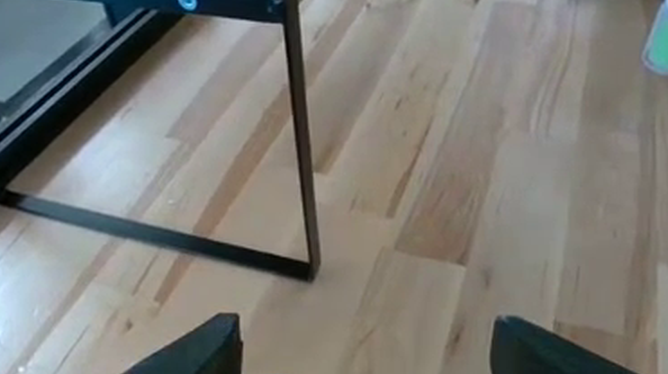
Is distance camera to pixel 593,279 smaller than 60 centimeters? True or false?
True.
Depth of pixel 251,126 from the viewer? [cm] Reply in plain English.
The camera is 37.5 centimeters from pixel 251,126.
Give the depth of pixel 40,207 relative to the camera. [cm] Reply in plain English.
About 32.6 centimeters.
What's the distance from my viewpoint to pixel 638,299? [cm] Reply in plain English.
About 26.5 centimeters.
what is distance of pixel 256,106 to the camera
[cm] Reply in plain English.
39.1 centimeters from the camera.
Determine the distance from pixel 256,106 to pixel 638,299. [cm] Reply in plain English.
I get 25.1 centimeters.
